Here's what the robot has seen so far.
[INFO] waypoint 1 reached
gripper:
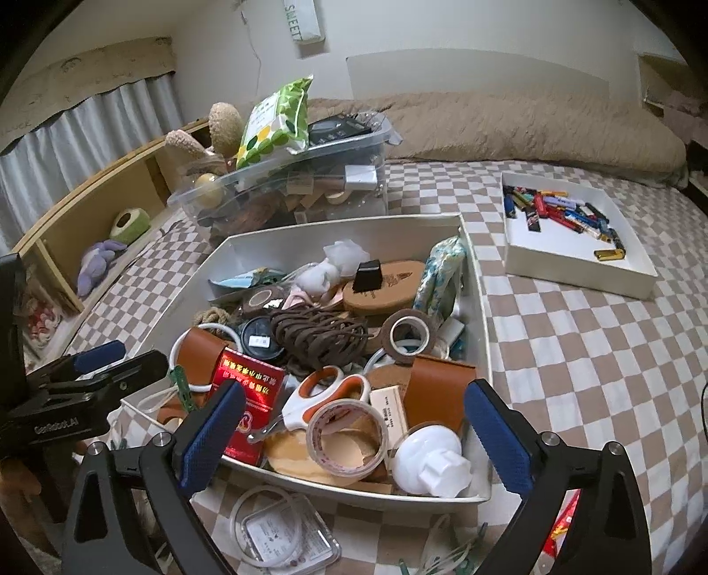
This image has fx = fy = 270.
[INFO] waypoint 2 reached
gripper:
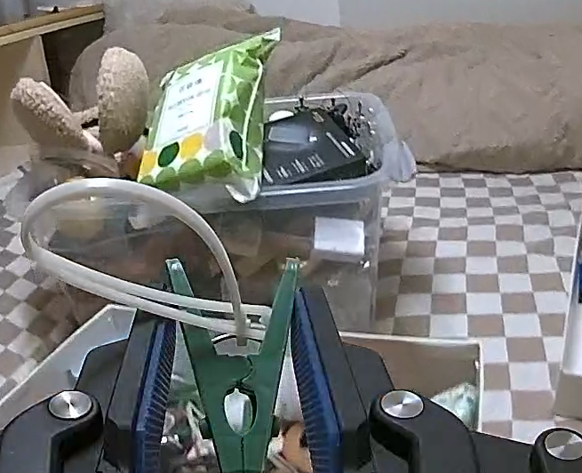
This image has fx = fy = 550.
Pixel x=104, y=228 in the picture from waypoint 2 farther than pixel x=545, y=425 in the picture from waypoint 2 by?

Pixel x=104, y=228 in the picture from waypoint 2 is 6 cm farther back.

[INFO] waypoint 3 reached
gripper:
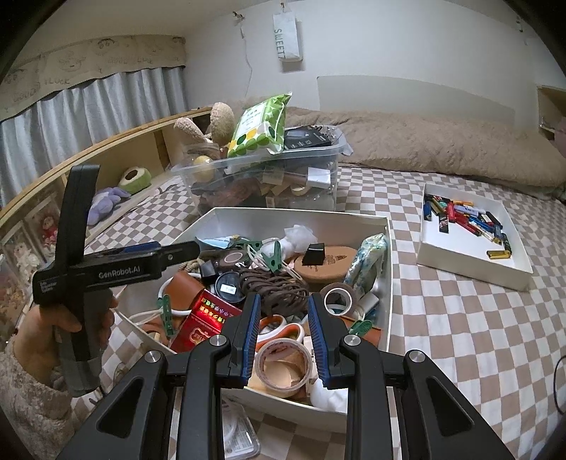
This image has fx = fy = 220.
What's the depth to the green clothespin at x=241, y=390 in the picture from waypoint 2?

About 12 cm.

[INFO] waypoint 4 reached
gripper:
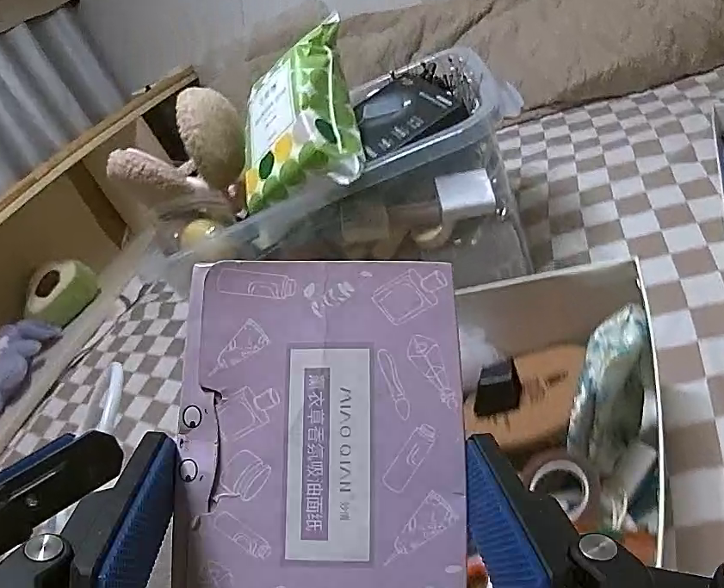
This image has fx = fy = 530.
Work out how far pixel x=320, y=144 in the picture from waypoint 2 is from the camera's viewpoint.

Pixel x=320, y=144 in the picture from waypoint 2 sits about 49 cm away.

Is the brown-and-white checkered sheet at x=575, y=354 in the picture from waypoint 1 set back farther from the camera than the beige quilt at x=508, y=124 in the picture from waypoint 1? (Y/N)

N

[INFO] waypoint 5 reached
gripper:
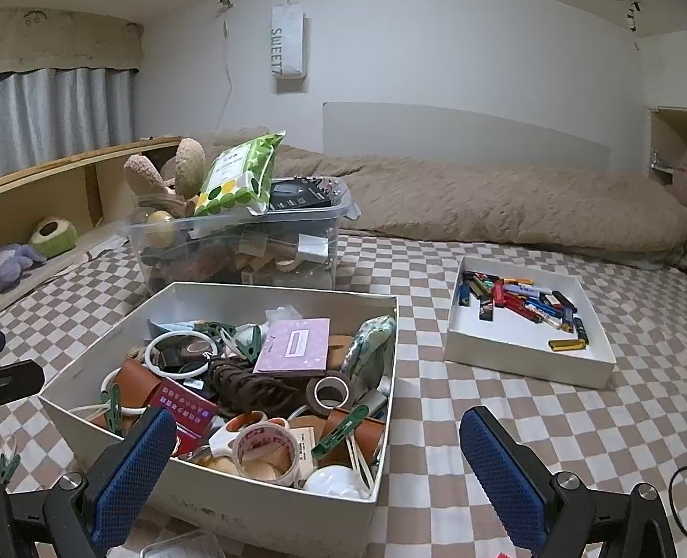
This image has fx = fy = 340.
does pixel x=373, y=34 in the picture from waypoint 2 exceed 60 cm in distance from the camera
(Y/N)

Y

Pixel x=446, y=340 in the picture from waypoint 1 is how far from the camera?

Maybe 24 cm.

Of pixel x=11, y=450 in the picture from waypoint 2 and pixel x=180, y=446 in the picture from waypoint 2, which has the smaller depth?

Should be pixel x=11, y=450 in the picture from waypoint 2.

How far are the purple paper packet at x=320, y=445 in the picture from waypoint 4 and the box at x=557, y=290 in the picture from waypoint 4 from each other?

Somewhere around 25 cm.

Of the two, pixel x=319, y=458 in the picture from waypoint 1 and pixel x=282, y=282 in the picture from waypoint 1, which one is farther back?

Looks like pixel x=282, y=282 in the picture from waypoint 1.

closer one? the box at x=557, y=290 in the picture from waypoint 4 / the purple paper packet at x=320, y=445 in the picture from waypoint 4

The purple paper packet, by the look of it.

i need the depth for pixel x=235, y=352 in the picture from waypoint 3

Pixel x=235, y=352 in the picture from waypoint 3 sits about 7 cm away.

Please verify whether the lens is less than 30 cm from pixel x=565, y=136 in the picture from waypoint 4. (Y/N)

N

